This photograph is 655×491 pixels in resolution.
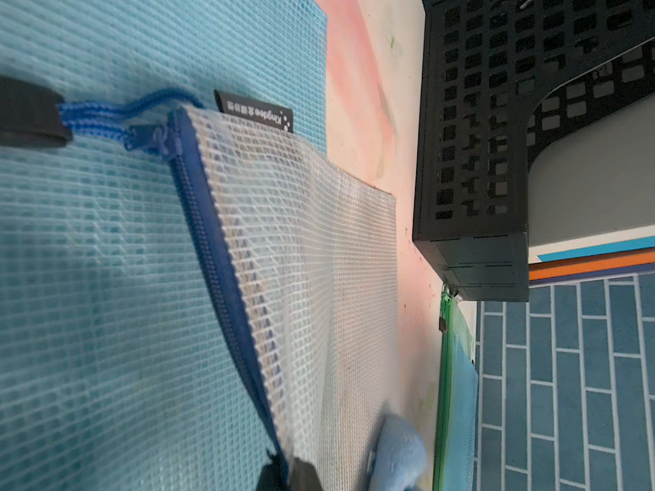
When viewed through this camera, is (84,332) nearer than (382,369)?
Yes

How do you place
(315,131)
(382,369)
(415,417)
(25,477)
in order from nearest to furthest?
(25,477), (315,131), (382,369), (415,417)

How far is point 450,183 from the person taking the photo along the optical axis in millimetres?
342

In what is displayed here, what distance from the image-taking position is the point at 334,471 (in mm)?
182

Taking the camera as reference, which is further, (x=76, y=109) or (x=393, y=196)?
(x=393, y=196)

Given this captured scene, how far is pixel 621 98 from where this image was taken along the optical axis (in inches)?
14.55

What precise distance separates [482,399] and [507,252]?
51.7 cm

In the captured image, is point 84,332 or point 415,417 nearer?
point 84,332

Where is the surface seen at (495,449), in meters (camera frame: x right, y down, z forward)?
(0.323, 0.376, 0.715)

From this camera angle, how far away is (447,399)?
435 millimetres

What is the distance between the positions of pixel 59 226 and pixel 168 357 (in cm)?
4.6

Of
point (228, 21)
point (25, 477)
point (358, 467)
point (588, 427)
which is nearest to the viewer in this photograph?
point (25, 477)

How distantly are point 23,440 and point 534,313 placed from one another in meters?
0.84

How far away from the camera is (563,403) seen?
0.69 meters

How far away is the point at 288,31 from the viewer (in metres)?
0.17

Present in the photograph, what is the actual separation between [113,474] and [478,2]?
1.510ft

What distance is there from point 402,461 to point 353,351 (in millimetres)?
90

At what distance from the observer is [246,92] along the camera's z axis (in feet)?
0.45

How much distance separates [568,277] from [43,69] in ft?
1.60

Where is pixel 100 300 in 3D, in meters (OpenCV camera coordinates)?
(-0.058, 0.013, 0.083)

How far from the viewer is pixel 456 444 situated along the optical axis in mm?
472

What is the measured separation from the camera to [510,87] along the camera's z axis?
345 millimetres

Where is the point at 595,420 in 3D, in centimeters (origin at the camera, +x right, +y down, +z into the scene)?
(46.3, 28.8, 66.1)
